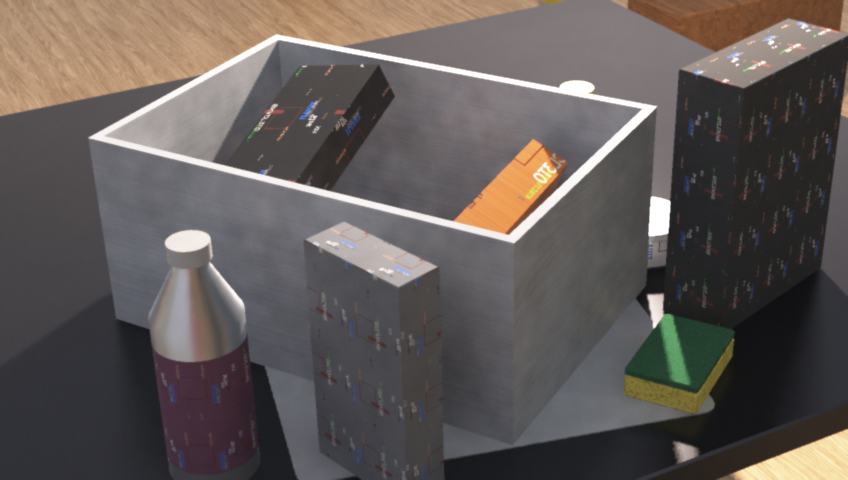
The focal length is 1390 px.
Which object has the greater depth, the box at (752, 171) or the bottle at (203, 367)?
box
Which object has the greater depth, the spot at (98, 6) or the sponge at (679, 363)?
spot at (98, 6)
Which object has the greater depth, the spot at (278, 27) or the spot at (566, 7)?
spot at (278, 27)
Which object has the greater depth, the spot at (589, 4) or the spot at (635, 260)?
spot at (589, 4)
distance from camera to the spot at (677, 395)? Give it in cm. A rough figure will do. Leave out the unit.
105
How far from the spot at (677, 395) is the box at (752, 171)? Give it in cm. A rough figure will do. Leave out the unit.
19
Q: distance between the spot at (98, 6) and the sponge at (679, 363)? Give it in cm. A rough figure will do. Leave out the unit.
329
